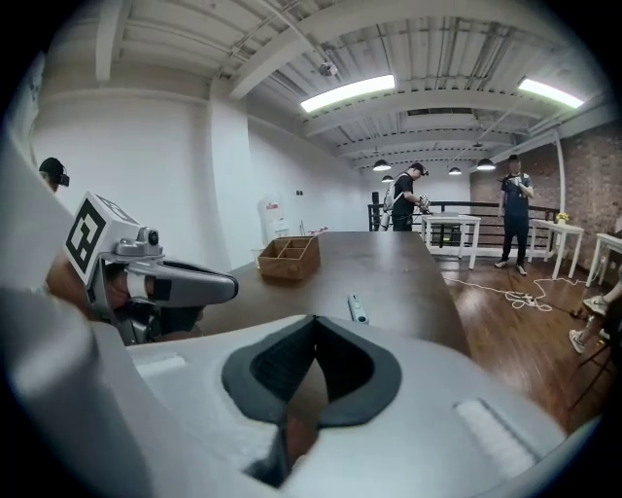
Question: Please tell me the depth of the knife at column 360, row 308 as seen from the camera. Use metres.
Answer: 0.27

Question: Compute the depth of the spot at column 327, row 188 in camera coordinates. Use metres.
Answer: 3.55

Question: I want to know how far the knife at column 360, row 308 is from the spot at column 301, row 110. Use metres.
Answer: 3.16

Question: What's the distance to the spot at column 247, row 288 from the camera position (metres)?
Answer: 0.43

